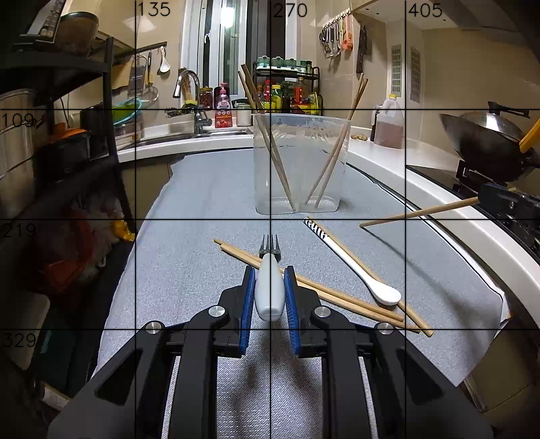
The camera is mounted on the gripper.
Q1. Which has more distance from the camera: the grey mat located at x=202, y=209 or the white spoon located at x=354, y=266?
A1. That would be the grey mat.

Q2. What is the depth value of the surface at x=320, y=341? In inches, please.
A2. Close to 2.5 in.

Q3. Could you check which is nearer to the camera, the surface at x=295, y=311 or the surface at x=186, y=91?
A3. The surface at x=295, y=311 is closer to the camera.

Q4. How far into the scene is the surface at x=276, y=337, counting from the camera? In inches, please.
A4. It's 6.0 in away.

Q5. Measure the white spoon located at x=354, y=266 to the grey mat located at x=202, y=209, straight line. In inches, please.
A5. roughly 10.0 in

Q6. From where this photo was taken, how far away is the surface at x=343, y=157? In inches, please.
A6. It's roughly 12.0 in from the lens.

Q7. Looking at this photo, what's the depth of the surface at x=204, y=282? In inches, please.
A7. The depth is 7.9 in.

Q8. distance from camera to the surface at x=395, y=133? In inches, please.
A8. That's 28.9 in.

